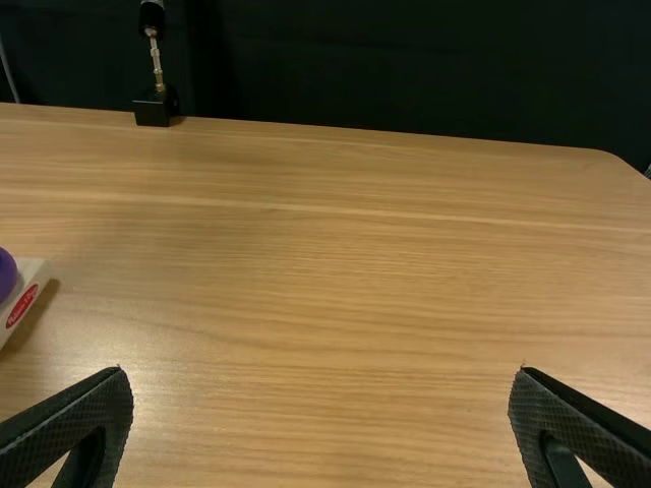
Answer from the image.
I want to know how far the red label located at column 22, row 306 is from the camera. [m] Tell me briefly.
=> About 0.269 m from the camera.
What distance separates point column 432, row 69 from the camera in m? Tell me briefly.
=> Estimated at 0.673 m.
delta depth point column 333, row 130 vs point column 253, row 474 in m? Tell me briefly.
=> Estimated 0.383 m.
